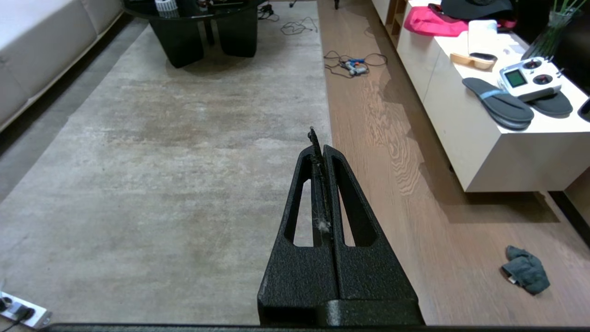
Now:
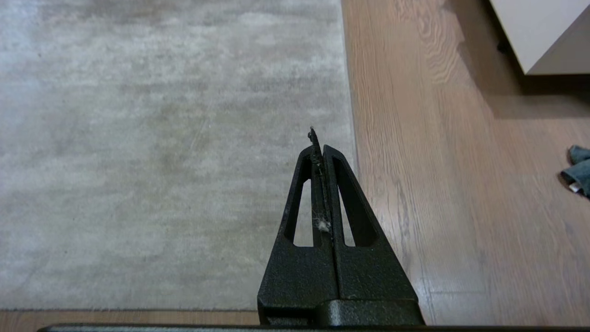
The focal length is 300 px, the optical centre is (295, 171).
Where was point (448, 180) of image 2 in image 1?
[415, 273]
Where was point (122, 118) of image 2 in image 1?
[163, 220]
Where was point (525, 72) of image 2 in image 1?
[464, 189]
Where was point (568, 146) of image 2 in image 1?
[505, 245]
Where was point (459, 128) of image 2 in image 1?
[422, 231]
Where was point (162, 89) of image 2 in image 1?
[194, 197]
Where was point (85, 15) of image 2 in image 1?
[139, 139]
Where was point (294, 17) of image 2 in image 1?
[296, 142]
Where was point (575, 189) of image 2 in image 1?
[513, 281]
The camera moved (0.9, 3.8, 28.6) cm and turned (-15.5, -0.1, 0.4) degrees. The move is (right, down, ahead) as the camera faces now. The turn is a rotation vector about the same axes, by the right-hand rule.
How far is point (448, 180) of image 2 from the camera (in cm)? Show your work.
In image 1: (415, 273)
Lens distortion: small
Corrected for the turn = (415, 273) rotated by (15.5, 0.1, -0.4) degrees = (410, 187)
Shift in x = 410 - 448 = -38 px
Pixels from centre = 410 - 295 = 115 px
Depth = (focal length * move right - pixels from centre * move ahead) / shift = (300 * 0.9 - 115 * 28.6) / (-38) = (270 - 3289) / (-38) = -3019 / (-38) = 79.4 cm
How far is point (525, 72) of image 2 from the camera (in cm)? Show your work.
In image 1: (464, 189)
Lens distortion: small
Corrected for the turn = (464, 189) rotated by (15.5, 0.1, -0.4) degrees = (468, 106)
Shift in x = 468 - 525 = -57 px
Pixels from centre = 468 - 295 = 173 px
Depth = (focal length * move right - pixels from centre * move ahead) / shift = (300 * 0.9 - 173 * 28.6) / (-57) = (270 - 4947.8) / (-57) = -4677.8 / (-57) = 82.1 cm
